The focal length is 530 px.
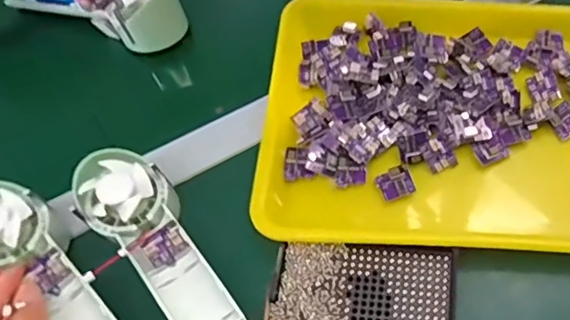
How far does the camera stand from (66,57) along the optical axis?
102.9 cm

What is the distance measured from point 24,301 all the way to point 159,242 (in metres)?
0.091

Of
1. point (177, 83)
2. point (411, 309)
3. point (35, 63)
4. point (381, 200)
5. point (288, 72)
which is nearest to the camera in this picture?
point (411, 309)

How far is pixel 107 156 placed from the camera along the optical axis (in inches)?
17.29

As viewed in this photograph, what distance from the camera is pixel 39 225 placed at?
0.440m

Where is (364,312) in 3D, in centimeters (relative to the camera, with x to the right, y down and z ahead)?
(5.9, 11.4, 38.0)

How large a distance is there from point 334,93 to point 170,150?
14.6 centimetres

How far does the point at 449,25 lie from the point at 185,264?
32.3cm

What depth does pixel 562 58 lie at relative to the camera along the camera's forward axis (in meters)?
0.459

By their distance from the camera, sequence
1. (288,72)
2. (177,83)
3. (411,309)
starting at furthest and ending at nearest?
1. (177,83)
2. (288,72)
3. (411,309)

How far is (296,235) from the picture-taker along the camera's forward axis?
41.2cm

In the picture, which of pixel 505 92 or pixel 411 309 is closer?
pixel 411 309

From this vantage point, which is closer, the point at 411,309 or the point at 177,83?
the point at 411,309

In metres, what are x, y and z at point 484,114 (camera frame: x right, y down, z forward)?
(0.175, -0.041, 0.444)

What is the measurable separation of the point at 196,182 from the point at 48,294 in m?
0.133

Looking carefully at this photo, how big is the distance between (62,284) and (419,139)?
292 mm

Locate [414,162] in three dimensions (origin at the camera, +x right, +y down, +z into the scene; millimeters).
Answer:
(110, 2, 437)

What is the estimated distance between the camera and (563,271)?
363 mm

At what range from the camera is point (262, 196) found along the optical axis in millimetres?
429

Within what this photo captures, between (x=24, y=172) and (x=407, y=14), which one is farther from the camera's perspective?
(x=24, y=172)

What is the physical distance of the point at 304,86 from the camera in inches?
19.47

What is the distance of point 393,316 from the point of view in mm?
374

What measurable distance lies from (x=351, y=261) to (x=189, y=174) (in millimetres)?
156
